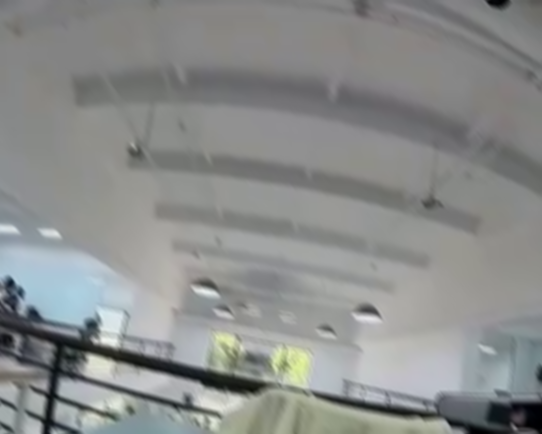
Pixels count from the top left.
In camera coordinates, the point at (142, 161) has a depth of 14.4 ft.
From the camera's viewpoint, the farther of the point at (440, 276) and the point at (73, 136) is the point at (440, 276).
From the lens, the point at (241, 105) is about 10.1 ft away.
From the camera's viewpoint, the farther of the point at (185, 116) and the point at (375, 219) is the point at (375, 219).
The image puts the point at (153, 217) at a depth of 19.0 ft.
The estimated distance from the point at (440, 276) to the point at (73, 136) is 21.2 ft.
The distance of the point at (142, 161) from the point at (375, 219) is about 13.0 ft.
